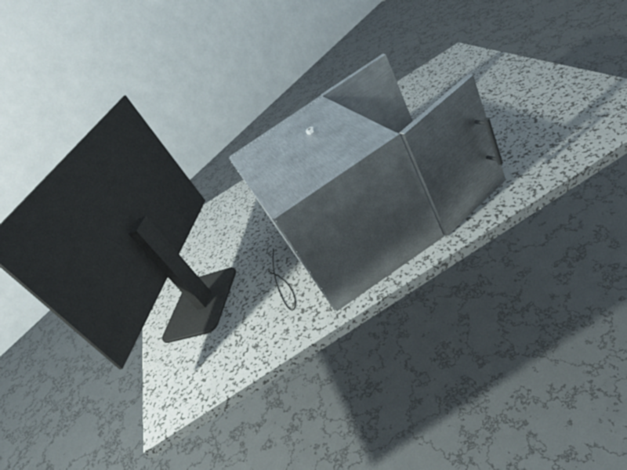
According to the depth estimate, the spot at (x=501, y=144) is 1.18 meters from the camera.
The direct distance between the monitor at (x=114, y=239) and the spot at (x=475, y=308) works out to 1.14 meters.
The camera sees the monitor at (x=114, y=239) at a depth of 1.06 meters.
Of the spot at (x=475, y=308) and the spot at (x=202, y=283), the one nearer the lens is the spot at (x=202, y=283).
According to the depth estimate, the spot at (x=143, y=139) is 1.24 meters from the camera.
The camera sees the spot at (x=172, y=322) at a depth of 1.26 meters.
